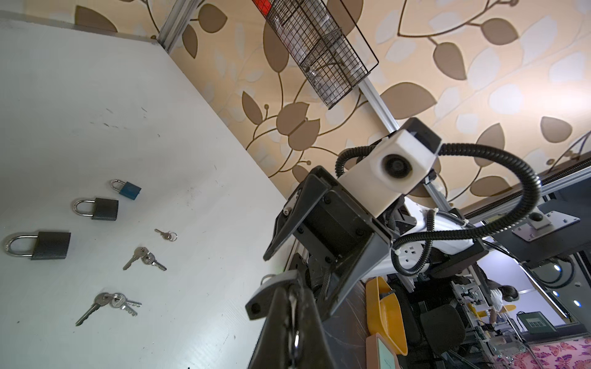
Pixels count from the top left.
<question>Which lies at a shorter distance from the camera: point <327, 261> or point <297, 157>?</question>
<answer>point <327, 261></answer>
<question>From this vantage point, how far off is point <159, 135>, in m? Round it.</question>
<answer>0.47</answer>
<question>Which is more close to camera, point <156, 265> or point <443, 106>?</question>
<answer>point <156, 265></answer>
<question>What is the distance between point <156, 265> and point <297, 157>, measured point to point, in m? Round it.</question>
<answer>0.52</answer>
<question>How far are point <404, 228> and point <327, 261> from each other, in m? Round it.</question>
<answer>0.16</answer>
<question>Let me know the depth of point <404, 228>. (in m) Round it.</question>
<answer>0.30</answer>
